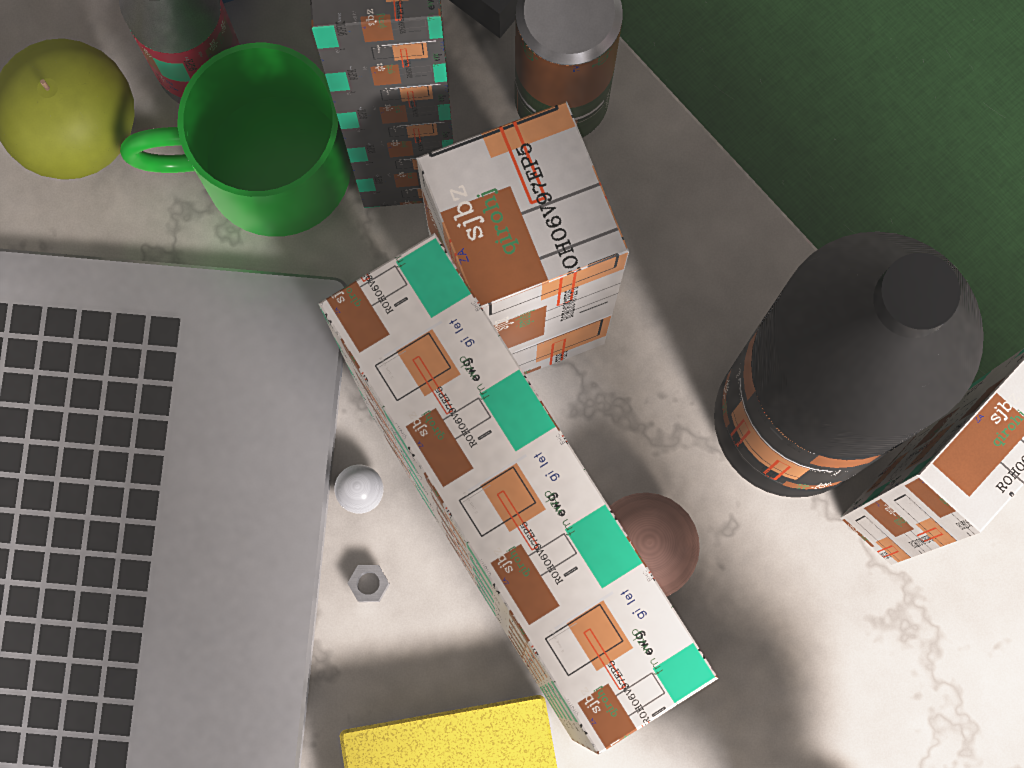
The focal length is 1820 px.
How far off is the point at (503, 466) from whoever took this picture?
About 70.2 centimeters.
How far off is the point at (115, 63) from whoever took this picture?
About 99.0 centimeters.
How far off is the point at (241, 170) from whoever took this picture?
About 101.8 centimeters.
